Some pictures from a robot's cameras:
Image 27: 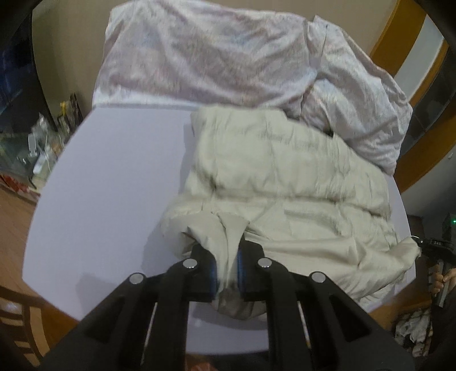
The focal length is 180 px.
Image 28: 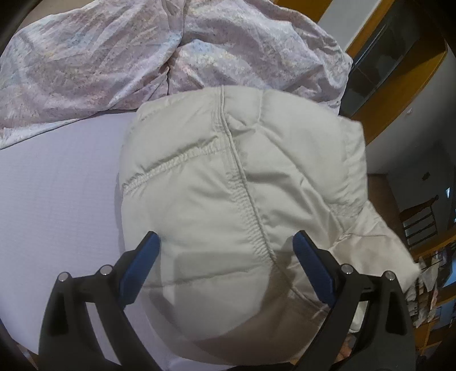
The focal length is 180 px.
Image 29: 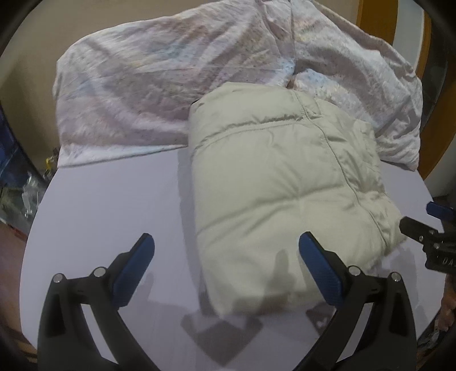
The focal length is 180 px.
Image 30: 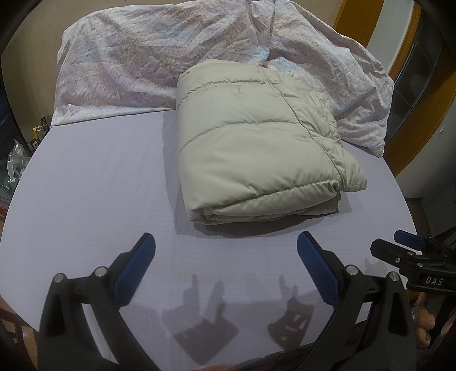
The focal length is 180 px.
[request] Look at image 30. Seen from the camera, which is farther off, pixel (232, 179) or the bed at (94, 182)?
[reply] The bed at (94, 182)
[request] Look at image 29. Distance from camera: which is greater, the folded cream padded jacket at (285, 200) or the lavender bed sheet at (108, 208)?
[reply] The lavender bed sheet
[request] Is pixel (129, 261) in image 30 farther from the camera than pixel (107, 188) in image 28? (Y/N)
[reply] N
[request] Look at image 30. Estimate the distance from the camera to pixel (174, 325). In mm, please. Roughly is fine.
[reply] 149 mm
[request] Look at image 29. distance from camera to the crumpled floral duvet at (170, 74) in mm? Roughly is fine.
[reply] 247 mm
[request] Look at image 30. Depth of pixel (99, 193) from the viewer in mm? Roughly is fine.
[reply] 223 mm
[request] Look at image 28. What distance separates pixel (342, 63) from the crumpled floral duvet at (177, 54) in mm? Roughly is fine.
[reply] 514 mm
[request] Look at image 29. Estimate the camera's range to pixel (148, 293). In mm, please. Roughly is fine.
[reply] 176 mm
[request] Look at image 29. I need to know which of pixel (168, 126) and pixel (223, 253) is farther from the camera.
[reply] Pixel (168, 126)
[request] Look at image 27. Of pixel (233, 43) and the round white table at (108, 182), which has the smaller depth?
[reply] The round white table at (108, 182)
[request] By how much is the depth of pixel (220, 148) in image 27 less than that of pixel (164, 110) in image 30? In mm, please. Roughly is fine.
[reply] 92 mm
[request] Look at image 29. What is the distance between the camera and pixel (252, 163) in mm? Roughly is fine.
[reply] 157 mm
